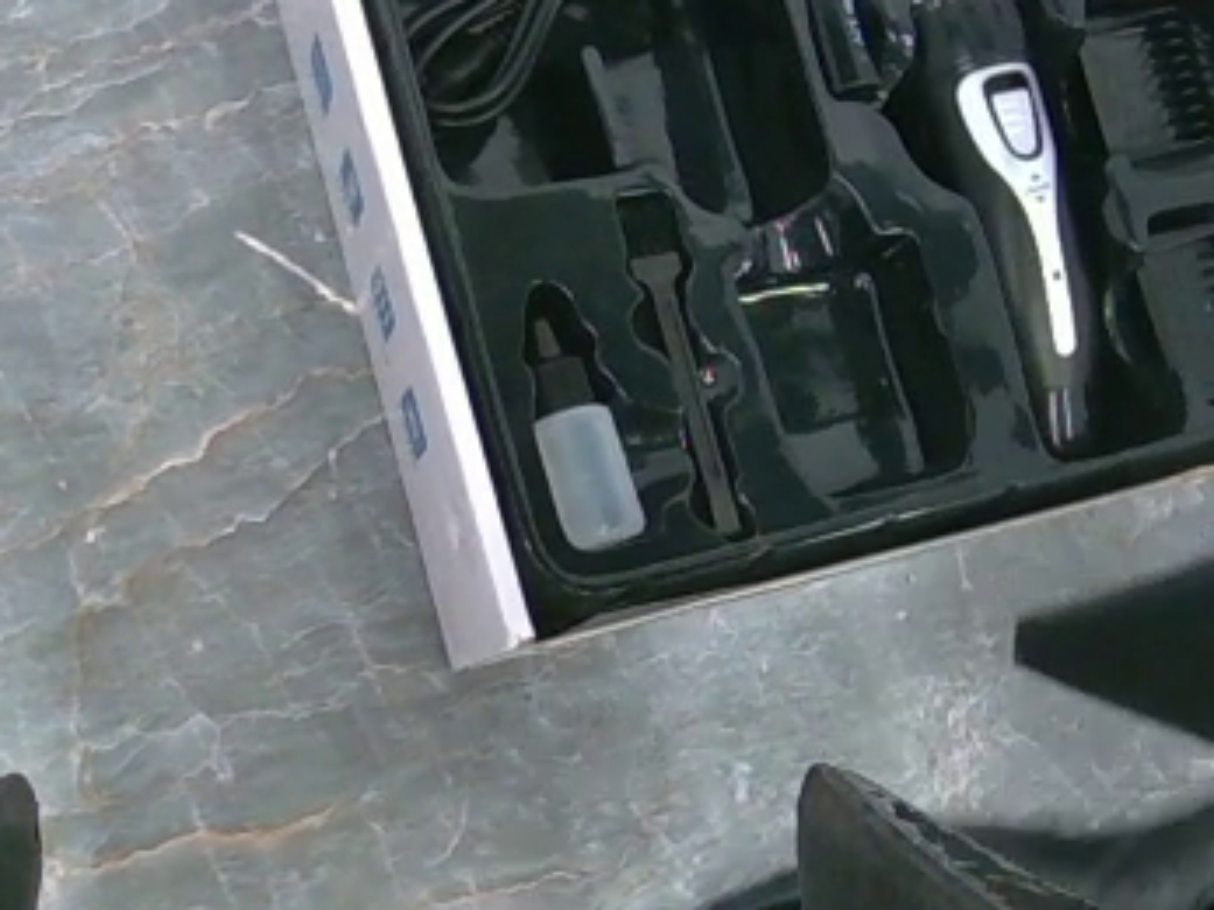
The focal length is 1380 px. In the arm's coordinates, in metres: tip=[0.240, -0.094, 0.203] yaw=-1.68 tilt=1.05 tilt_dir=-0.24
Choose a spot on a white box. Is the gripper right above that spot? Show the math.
White box: at (323, 15)
Going straight down, the gripper lands at: (256, 832)
Offset right in the picture ≈ 0.007 m
Offset up in the picture ≈ 0.183 m
Picture right, in the arm's axes = (cos(yaw), sin(yaw)) = (cos(-1.68), sin(-1.68)) = (-0.109, -0.994)
Picture up, in the arm's axes = (-sin(yaw), cos(yaw)) = (0.994, -0.109)
Move = offset right × picture right + offset up × picture up = 0.007 × (-0.109, -0.994) + 0.183 × (0.994, -0.109) = (0.181, -0.027) m
New position = tip + move = (0.240, -0.094) + (0.181, -0.027) = (0.421, -0.121) m
Length of the move = √(0.181² + (-0.027)²) = 0.183 m
Lined up (within 0.02 m)? 0.183 ≥ 0.02, so no
